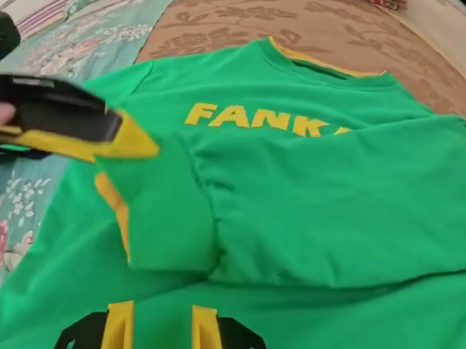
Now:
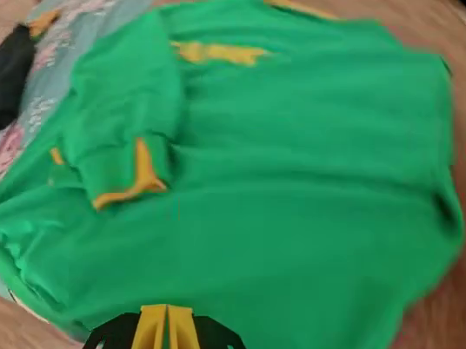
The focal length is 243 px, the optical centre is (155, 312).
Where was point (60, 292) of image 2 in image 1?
out of view
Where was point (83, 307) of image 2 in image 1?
out of view
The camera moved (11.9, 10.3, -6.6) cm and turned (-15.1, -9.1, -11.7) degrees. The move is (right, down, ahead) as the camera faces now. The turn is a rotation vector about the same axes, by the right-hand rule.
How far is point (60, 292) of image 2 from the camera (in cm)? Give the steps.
In image 1: out of view, so can't triangulate
Estimated depth ≈ 22.2 cm
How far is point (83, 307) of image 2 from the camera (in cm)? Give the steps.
In image 1: out of view, so can't triangulate
Estimated depth ≈ 21.2 cm
